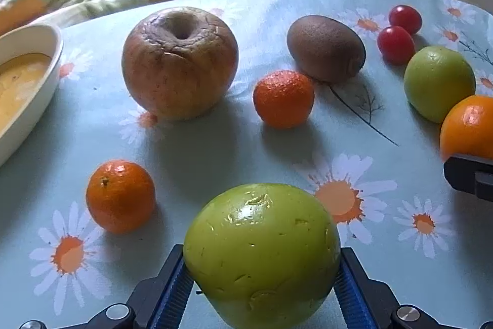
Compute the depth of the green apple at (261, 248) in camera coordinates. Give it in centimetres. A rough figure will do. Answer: 9
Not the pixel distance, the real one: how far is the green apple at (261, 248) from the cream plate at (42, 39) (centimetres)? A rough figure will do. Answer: 30
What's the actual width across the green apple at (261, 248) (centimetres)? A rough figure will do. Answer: 5
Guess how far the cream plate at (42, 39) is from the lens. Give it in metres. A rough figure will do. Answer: 0.23
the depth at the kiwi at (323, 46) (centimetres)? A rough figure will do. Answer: 19
